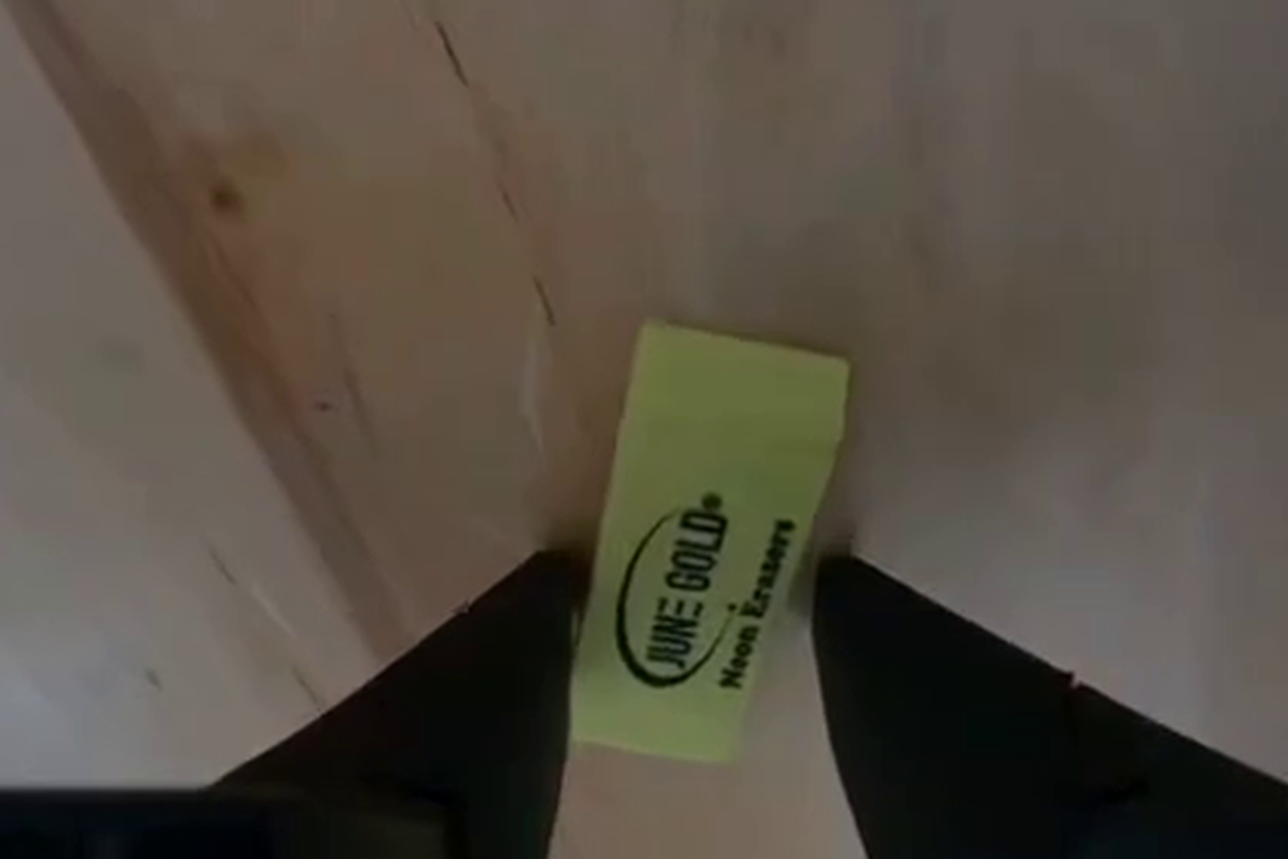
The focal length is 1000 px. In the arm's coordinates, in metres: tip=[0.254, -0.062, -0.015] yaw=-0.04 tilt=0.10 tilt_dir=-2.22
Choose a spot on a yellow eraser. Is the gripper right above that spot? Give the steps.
Yellow eraser: at (716, 540)
Going straight down, the gripper lands at: (715, 610)
Error right in the image ≈ 0.000 m
Error up in the image ≈ 0.012 m
Image right, in the arm's axes = (cos(yaw), sin(yaw)) = (cos(-0.04), sin(-0.04)) = (0.999, -0.040)
Image up, in the arm's axes = (-sin(yaw), cos(yaw)) = (0.040, 0.999)
Move = error right · image right + error up · image up = 0.000 · (0.999, -0.040) + 0.012 · (0.040, 0.999) = (0.000, 0.012) m
Goal = tip + move = (0.254, -0.062) + (0.000, 0.012) = (0.254, -0.050) m
Length of the move = √(0.000² + 0.012²) = 0.012 m
Lined up (within 0.02 m)? 0.012 < 0.02, so yes
